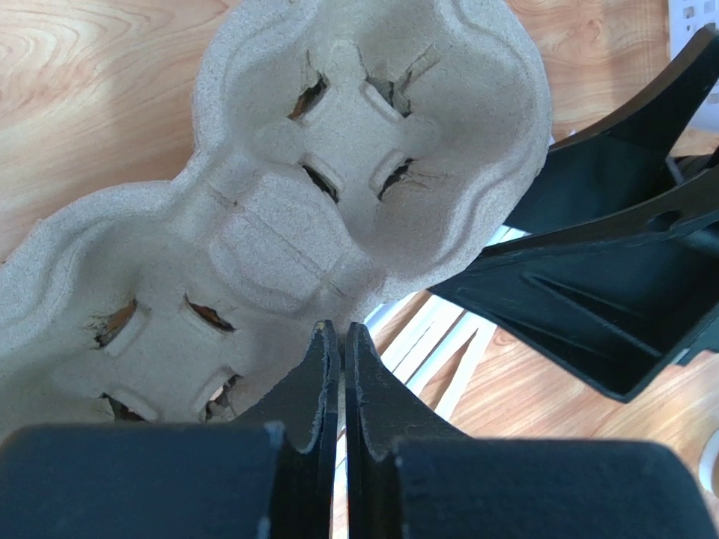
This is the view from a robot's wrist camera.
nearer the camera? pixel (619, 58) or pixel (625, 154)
Pixel (625, 154)
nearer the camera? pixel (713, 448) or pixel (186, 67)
Pixel (186, 67)
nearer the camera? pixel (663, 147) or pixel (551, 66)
Pixel (663, 147)
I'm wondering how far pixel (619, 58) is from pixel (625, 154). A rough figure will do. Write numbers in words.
Five inches
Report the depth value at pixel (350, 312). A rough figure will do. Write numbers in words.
Six inches
